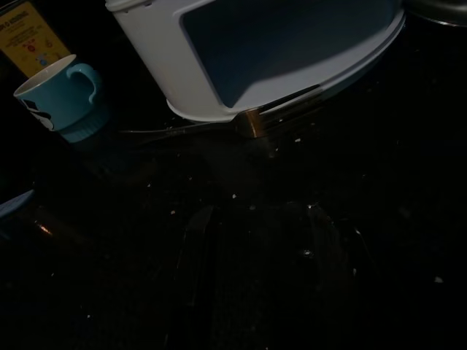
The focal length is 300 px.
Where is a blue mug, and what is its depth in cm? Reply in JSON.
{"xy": [62, 95], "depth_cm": 32.7}
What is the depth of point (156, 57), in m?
0.227
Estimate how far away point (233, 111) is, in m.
0.235
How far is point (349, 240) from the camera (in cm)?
9.0
